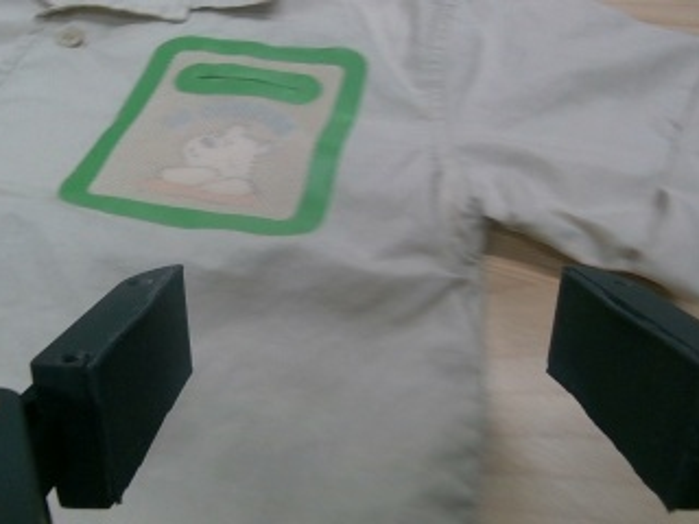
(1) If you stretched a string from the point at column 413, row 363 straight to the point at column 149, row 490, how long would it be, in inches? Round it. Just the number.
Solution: 3
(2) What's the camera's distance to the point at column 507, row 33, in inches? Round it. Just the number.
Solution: 8
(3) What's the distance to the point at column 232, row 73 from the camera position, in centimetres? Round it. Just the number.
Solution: 20
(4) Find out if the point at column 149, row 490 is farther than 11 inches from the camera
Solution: no
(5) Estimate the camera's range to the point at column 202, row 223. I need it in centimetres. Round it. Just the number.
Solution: 15
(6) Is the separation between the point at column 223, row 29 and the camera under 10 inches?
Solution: yes
